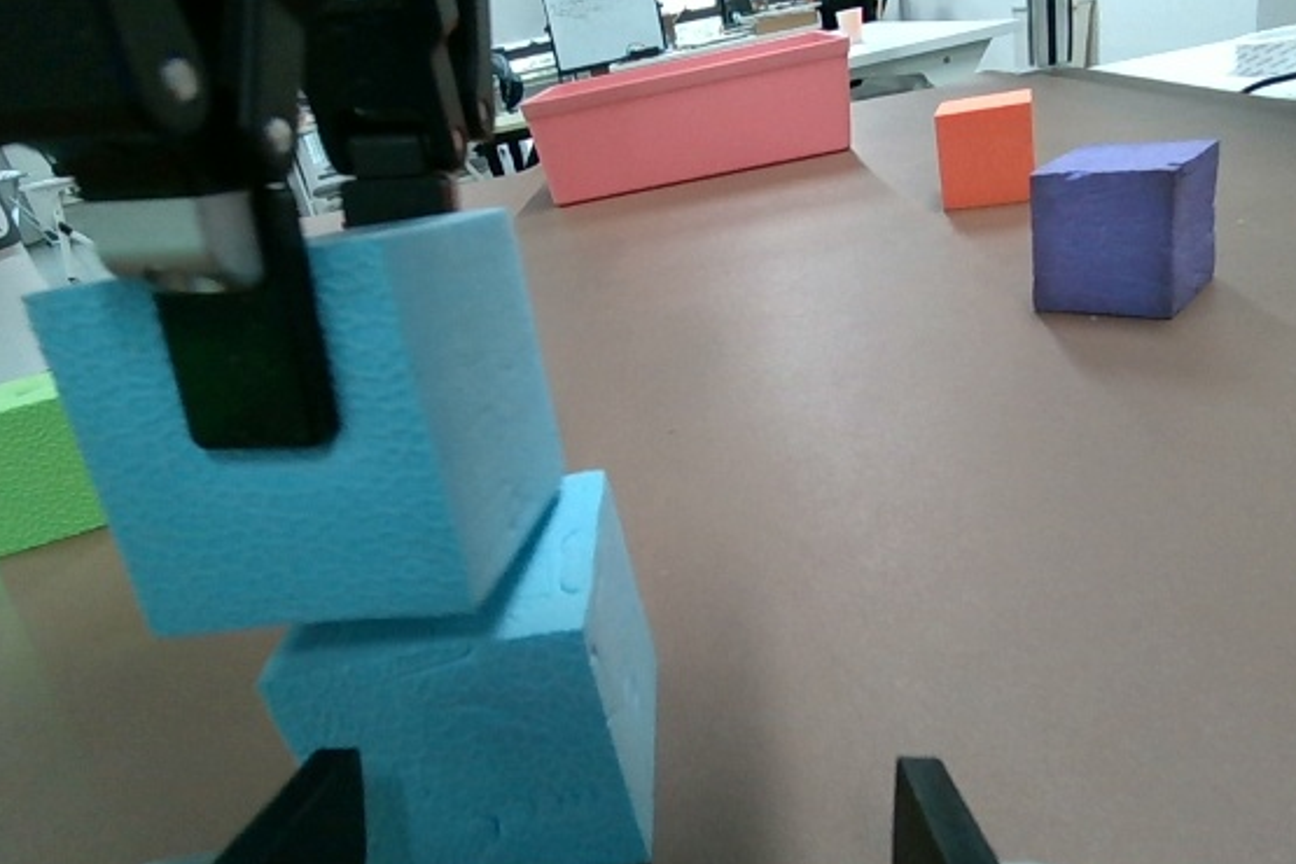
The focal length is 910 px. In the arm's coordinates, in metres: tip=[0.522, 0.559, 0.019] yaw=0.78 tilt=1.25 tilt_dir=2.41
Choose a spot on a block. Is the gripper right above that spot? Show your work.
Block: pixel (500, 722)
Where the gripper would land: (637, 773)
Gap right in the image ≈ -0.023 m
Gap up in the image ≈ 0.003 m
Image right, in the arm's axes = (cos(yaw), sin(yaw)) = (cos(0.78), sin(0.78)) = (0.711, 0.703)
Image up, in the arm's axes = (-sin(yaw), cos(yaw)) = (-0.703, 0.711)
Move = gap right × image right + gap up × image up = -0.023 × (0.711, 0.703) + 0.003 × (-0.703, 0.711) = (-0.018, -0.014) m
Goal = tip + move = (0.522, 0.559) + (-0.018, -0.014) = (0.504, 0.545) m
Distance to move = √((-0.018)² + (-0.014)²) = 0.023 m
Lined up (within 0.02 m)? 0.023 ≥ 0.02, so no
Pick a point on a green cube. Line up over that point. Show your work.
Green cube: pixel (15, 465)
Where the gripper would land: (637, 773)
Gap right in the image ≈ -0.272 m
Gap up in the image ≈ 0.211 m
Image right, in the arm's axes = (cos(yaw), sin(yaw)) = (cos(0.78), sin(0.78)) = (0.711, 0.703)
Image up, in the arm's axes = (-sin(yaw), cos(yaw)) = (-0.703, 0.711)
Move = gap right × image right + gap up × image up = -0.272 × (0.711, 0.703) + 0.211 × (-0.703, 0.711) = (-0.342, -0.041) m
Goal = tip + move = (0.522, 0.559) + (-0.342, -0.041) = (0.180, 0.518) m
Distance to move = √((-0.342)² + (-0.041)²) = 0.344 m
Lined up already (within 0.02 m)? 0.344 ≥ 0.02, so no
